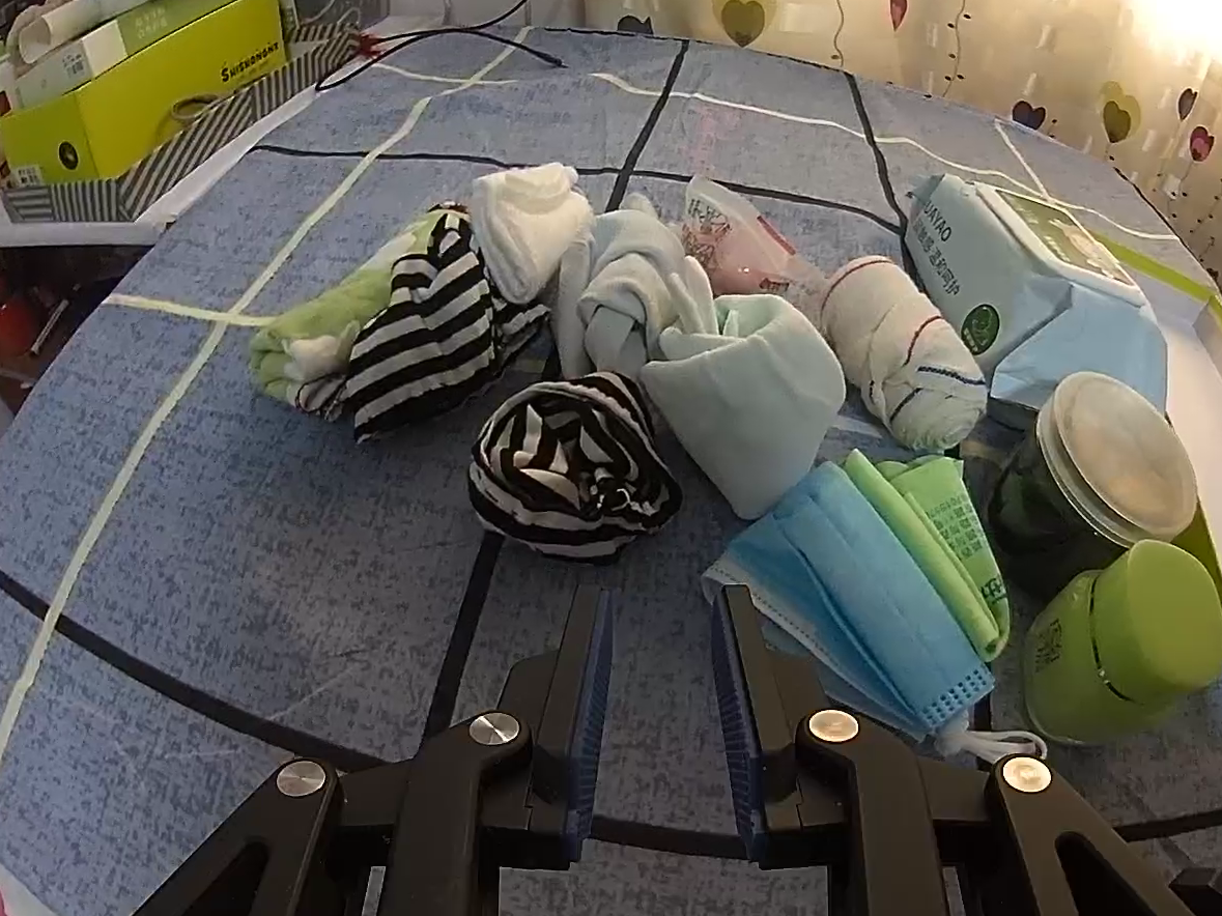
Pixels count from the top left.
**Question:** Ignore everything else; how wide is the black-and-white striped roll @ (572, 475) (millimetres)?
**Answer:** 59 millimetres

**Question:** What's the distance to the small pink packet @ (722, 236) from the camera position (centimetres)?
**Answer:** 24.2 centimetres

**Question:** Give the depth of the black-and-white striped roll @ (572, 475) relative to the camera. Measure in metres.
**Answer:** 0.189 metres

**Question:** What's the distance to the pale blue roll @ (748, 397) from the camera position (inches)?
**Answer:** 7.1 inches

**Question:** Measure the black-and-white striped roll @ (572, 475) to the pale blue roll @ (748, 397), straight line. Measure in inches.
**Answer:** 2.2 inches

